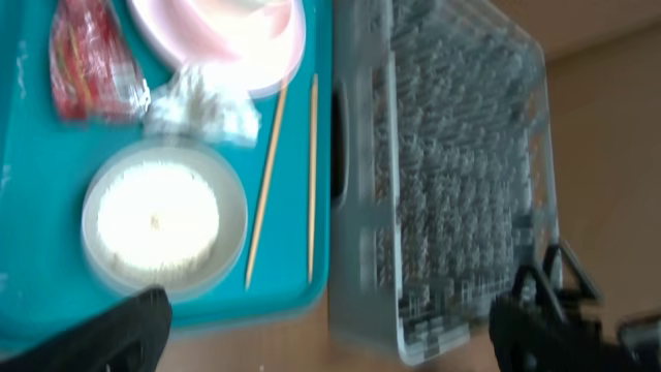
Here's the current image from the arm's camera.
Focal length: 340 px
Operator: If the end effector wanted to touch the red snack wrapper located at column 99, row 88, how should it shift along each of its own axes? Reply in plain English.
Robot: 0.184 metres to the left, 0.026 metres up and 0.200 metres forward in the gripper frame.
Operator: Is the pink plate located at column 182, row 45 to the gripper's left or to its right? Tell me briefly.
Robot: That's left.
Operator: What does the arm have to do, in the gripper's frame, to bring its fingertips to the white tissue wad? Tell me briefly.
Robot: 0.111 metres to the left, 0.007 metres up and 0.214 metres forward.
Operator: In gripper-forward terms, how far away is the teal tray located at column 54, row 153 from the tips? Tell me briefly.
Robot: 0.167 metres in the pointing direction.
Operator: Estimate how far the teal tray sits to the left or right of the gripper tips. Tell me briefly.
Robot: About 0.211 metres to the left.
Operator: How far is the pink plate located at column 182, row 45 beyond where the jaws currently end, along the gripper axis? Tell me briefly.
Robot: Around 0.257 metres to go.
